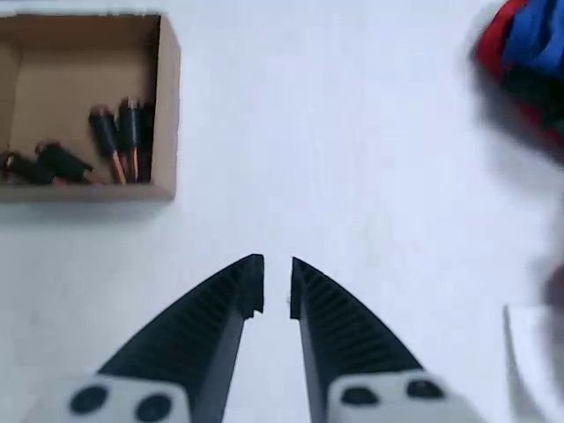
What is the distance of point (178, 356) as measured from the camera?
0.09 m

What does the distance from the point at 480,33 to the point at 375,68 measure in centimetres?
10.9

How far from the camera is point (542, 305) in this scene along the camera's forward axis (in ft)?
1.03

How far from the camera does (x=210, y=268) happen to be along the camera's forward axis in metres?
0.32

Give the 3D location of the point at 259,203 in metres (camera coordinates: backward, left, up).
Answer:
(-0.339, 0.026, 0.008)

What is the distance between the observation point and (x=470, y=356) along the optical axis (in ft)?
1.00

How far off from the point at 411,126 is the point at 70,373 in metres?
0.34

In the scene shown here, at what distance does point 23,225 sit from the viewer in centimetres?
32.8

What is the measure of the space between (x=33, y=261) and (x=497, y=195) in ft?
1.27

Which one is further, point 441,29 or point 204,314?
point 441,29

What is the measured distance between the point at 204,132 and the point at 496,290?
0.28 m

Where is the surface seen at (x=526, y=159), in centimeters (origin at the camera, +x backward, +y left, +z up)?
(-34.6, -20.5, 4.6)

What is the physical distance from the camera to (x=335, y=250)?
328 mm

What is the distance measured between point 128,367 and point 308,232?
0.25m

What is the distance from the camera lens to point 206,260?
0.33 m

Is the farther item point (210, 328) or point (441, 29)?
point (441, 29)

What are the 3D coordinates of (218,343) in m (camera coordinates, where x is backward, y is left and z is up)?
(-0.094, 0.017, -0.031)

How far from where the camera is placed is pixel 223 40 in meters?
0.39

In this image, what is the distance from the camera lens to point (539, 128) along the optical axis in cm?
35.1

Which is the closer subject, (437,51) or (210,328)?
(210,328)

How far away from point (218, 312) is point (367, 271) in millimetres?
233
